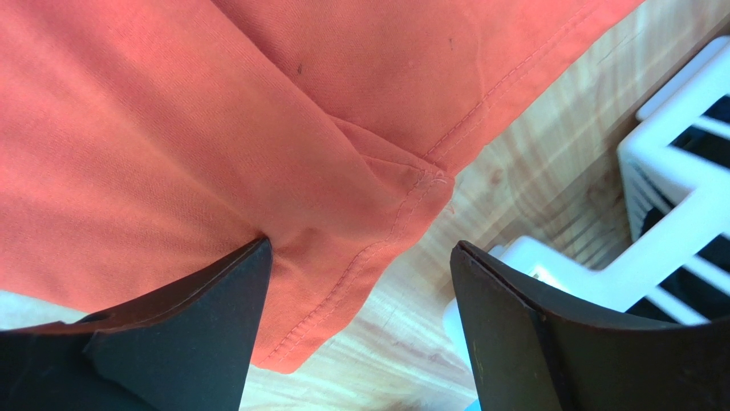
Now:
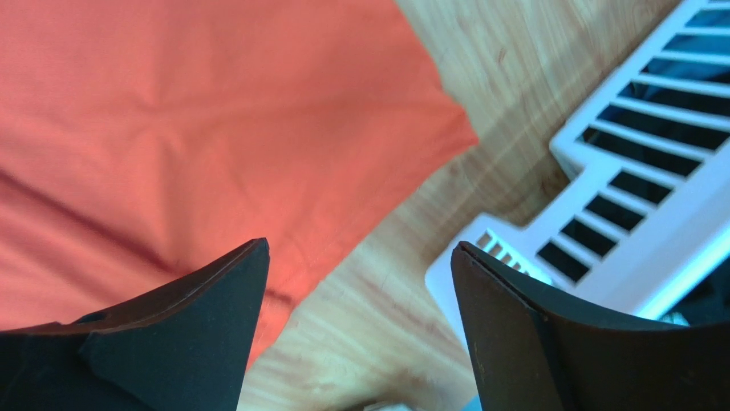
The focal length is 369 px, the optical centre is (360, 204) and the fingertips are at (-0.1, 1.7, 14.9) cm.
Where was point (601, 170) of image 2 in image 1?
[719, 197]
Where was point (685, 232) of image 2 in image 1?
out of view
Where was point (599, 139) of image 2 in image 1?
[700, 145]
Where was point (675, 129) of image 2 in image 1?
out of view
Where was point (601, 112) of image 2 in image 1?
[709, 107]
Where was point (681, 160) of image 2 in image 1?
out of view
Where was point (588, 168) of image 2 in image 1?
[700, 191]
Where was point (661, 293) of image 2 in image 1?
out of view
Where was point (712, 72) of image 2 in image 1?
out of view
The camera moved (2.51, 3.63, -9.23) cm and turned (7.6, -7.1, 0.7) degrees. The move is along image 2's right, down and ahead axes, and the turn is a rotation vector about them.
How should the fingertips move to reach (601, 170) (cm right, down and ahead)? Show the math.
Match in image 1: (719, 197)
Lens distortion: small
With the camera's turn undone = (719, 197) rotated by (-7.6, 7.1, -0.7) degrees = (824, 243)
Shift in x = 824 - 601 = 223 px
Pixels from centre = 824 - 360 = 464 px
Depth = (focal length * move right - pixels from centre * move ahead) / shift = (369 * 2.51 - 464 * (-9.23)) / 223 = (926.19 - (-4282.72)) / 223 = 5208.91 / 223 = 23.4 cm
Right of the camera: about 15.5 cm
Down from the camera: about -2.1 cm
Offset = (right, down, depth) - fingertips = (15.5, -2.1, 23.4) - (-0.1, 1.7, 14.9) = (15.6, -3.8, 8.5) cm
Between the fingers? no
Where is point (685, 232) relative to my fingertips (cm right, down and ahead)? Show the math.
Match in image 1: out of view, so can't triangulate
Estimated depth: about 17.5 cm
Right of the camera: about 15.7 cm
Down from the camera: about 1.4 cm
Offset = (right, down, depth) - fingertips = (15.7, 1.4, 17.5) - (-0.1, 1.7, 14.9) = (15.8, -0.3, 2.6) cm
Between the fingers? no
